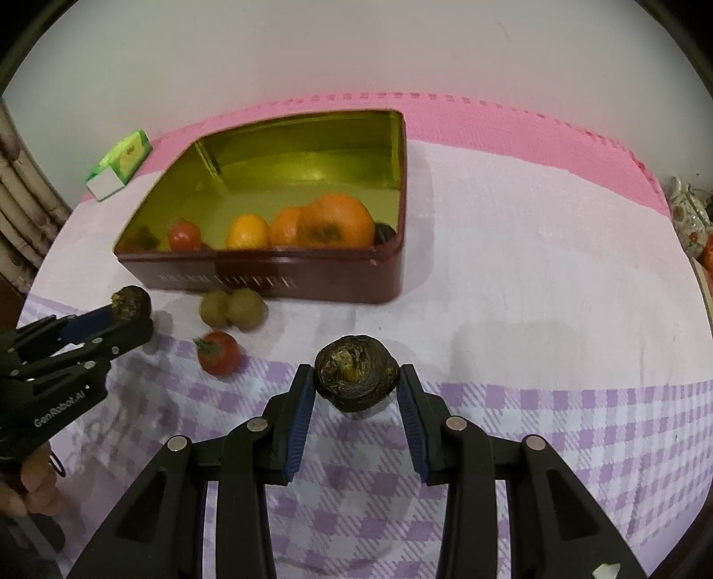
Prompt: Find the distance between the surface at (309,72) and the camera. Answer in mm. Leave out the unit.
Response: 318

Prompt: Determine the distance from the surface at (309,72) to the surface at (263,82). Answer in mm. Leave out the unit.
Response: 84

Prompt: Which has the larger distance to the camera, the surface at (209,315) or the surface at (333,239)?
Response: surface at (209,315)

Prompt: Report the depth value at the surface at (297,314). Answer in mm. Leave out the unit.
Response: 174

